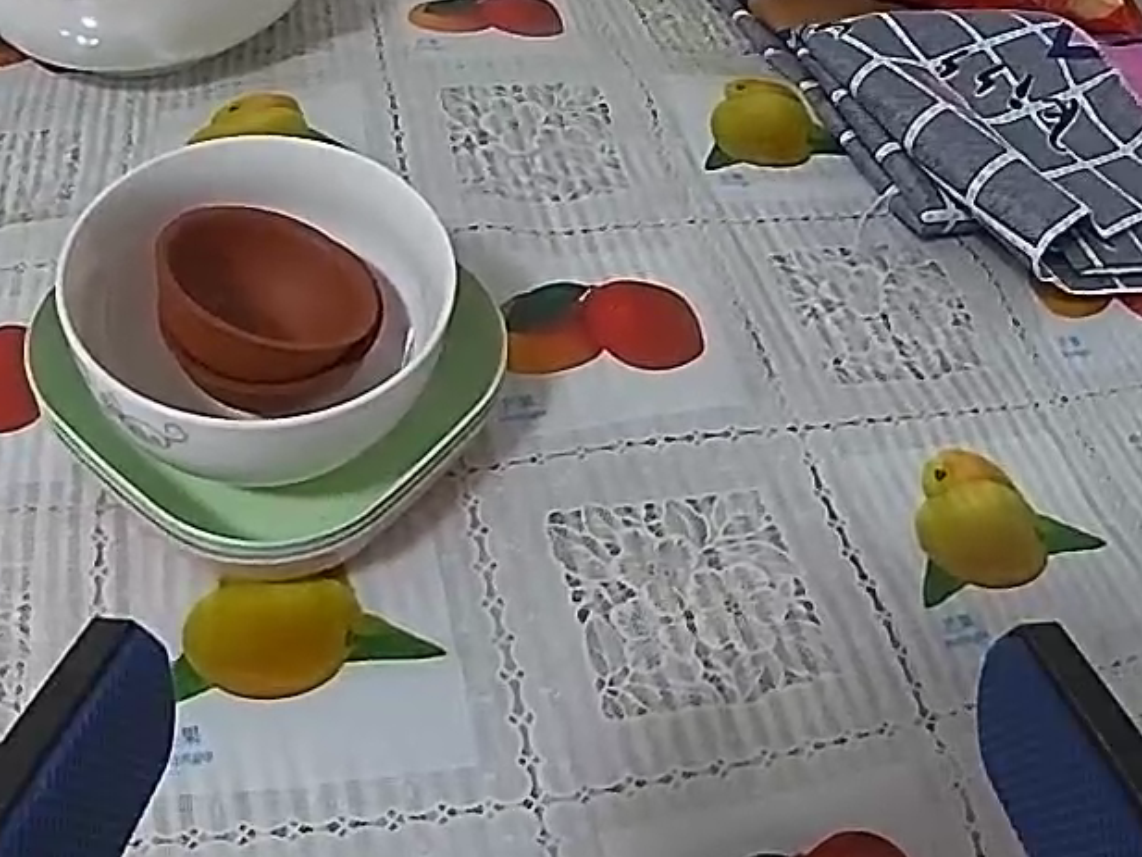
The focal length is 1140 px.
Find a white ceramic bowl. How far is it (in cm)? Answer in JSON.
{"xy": [332, 189], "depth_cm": 37.4}
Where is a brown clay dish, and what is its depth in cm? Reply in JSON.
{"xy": [260, 298], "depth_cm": 36.1}
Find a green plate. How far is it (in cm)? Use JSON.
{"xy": [239, 524], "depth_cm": 33.6}
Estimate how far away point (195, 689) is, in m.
0.31
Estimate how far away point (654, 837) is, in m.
0.29
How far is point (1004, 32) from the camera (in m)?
0.56
